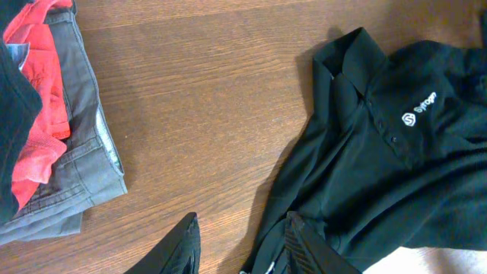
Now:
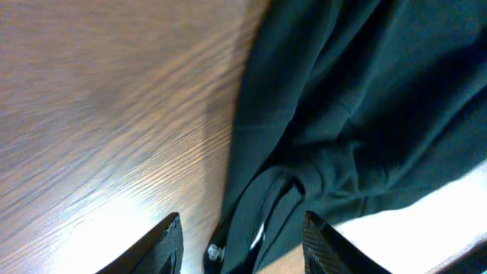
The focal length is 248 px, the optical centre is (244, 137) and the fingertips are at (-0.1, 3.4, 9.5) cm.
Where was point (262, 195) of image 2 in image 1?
[276, 241]
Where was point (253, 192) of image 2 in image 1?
[271, 235]
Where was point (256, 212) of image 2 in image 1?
[271, 252]
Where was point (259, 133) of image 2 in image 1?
[280, 201]
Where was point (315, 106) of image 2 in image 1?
[306, 200]
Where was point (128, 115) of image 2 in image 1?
[228, 185]
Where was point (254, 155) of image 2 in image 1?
[275, 213]
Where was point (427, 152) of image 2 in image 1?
[361, 235]
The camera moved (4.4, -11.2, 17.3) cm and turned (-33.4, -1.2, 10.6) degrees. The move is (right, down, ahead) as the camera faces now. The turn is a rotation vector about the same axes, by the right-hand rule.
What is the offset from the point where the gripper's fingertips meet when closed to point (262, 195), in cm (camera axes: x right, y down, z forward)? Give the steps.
Match in image 1: (276, 241)
Lens distortion: small
Corrected for the turn = (276, 241) rotated by (33.4, 1.2, -10.6) degrees = (284, 84)
Parallax in y = 84 - 195 = -111 px
Pixels from centre = 84 - 137 = -53 px
Depth = (focal length * move down - pixels from centre * move ahead) / parallax = (248 * (-11.2) - (-53) * 17.3) / (-111) = (-2777.6 - (-916.9)) / (-111) = -1860.7 / (-111) = 16.8 cm
Right of the camera = (x - centre x) * depth / focal length = (262 - 244) * 16.8 / 248 = 1.2 cm
Down from the camera = (y - centre y) * depth / focal length = (195 - 137) * 16.8 / 248 = 3.9 cm
From the fingertips = (right, down, depth) - fingertips = (1.2, 3.9, 16.8) - (-0.1, 3.4, 9.5) = (1.3, 0.5, 7.3) cm
Would the fingertips close on that exact spot? no
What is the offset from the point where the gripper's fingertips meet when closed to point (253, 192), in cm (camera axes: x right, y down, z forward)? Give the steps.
Match in image 1: (271, 235)
Lens distortion: small
Corrected for the turn = (271, 235) rotated by (33.4, 1.2, -10.6) degrees = (279, 79)
Parallax in y = 79 - 192 = -113 px
Pixels from centre = 79 - 137 = -58 px
Depth = (focal length * move down - pixels from centre * move ahead) / parallax = (248 * (-11.2) - (-58) * 17.3) / (-113) = (-2777.6 - (-1003.4)) / (-113) = -1774.2 / (-113) = 15.7 cm
Right of the camera = (x - centre x) * depth / focal length = (253 - 244) * 15.7 / 248 = 0.6 cm
Down from the camera = (y - centre y) * depth / focal length = (192 - 137) * 15.7 / 248 = 3.5 cm
From the fingertips = (right, down, depth) - fingertips = (0.6, 3.5, 15.7) - (-0.1, 3.4, 9.5) = (0.7, 0.1, 6.2) cm
Would the fingertips close on that exact spot? no
